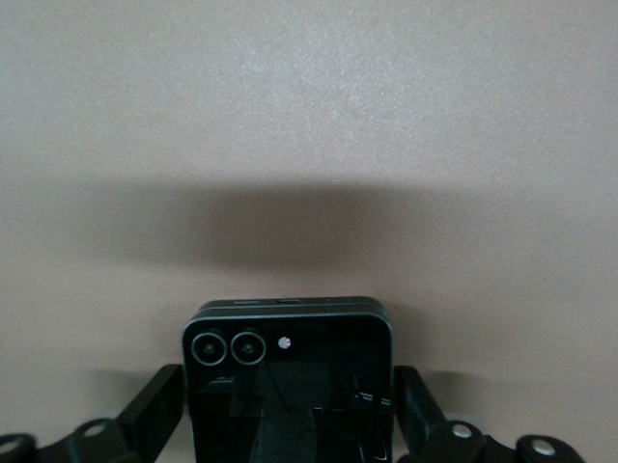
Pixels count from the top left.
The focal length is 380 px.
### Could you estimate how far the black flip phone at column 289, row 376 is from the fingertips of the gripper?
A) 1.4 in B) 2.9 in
A)

